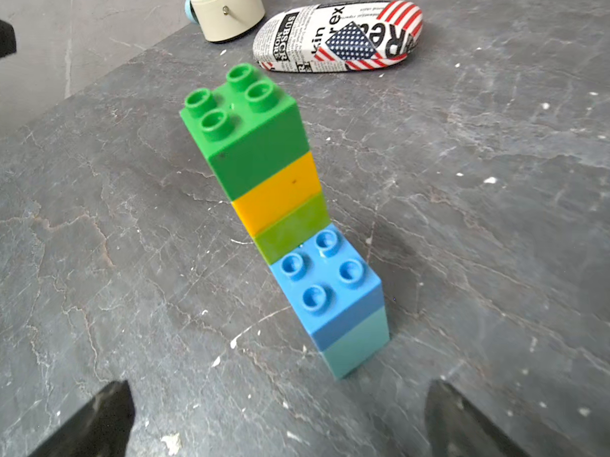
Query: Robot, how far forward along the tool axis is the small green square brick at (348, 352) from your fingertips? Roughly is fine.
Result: 4 cm.
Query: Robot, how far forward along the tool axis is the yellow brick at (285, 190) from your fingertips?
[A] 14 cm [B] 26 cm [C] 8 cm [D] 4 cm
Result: D
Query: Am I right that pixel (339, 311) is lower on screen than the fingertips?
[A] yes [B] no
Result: B
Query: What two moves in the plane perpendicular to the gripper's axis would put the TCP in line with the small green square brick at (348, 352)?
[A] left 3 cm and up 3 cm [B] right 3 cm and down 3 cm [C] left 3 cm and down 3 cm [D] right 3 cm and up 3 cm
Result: B
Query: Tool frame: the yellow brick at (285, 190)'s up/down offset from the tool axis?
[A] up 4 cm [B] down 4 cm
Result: A
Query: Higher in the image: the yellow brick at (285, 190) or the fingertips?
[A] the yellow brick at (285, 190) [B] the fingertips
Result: A
